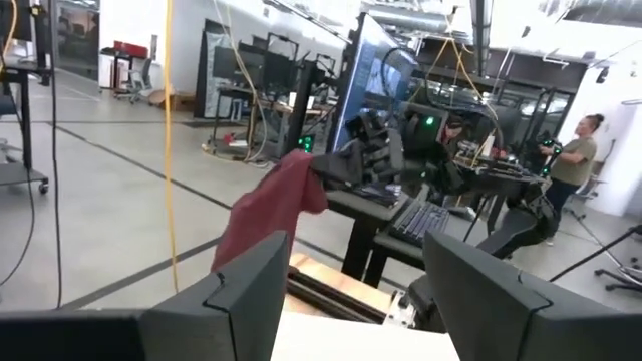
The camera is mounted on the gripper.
**Question:** quick q: the spot at (558, 91) under 10 feet from the cam?
**Answer:** no

**Question:** Find the distance between the spot at (89, 79) and the camera. Give it in feet.
**Answer:** 20.1 feet

**Question:** From the camera, how far is the spot at (11, 257) in feet?
**Answer:** 6.4 feet

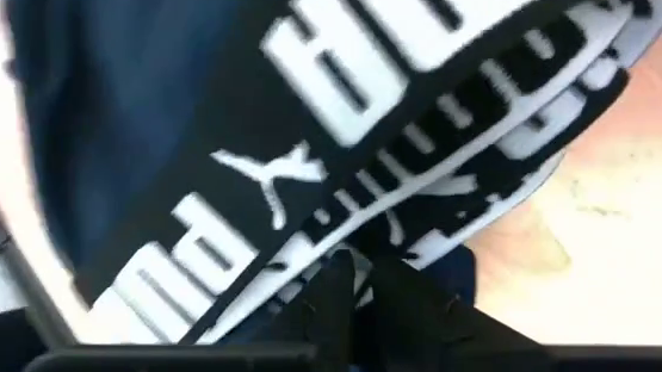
**Question:** quick q: the spot at (519, 64) under 0.1 feet from the cam?
**Answer:** no

**Question:** Find the distance between the spot at (143, 131) and the camera. Give it in feet.
**Answer:** 0.4 feet

**Question:** From the camera, how far is the spot at (200, 297) in feet?
**Answer:** 0.3 feet

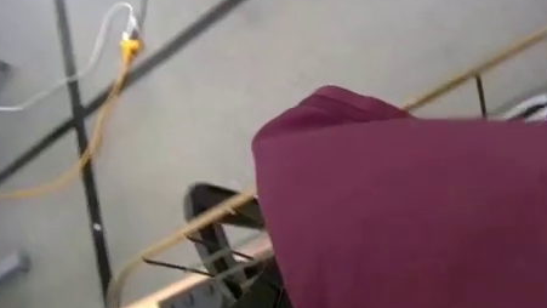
**Question:** quick q: the spot at (370, 161) under 0.4 feet from the cam?
**Answer:** yes

**Question:** Find the distance between the spot at (56, 278) and the camera. Give it in feet.
**Answer:** 5.7 feet

**Question:** From the camera, how far is the spot at (3, 167) in feet?
**Answer:** 7.2 feet

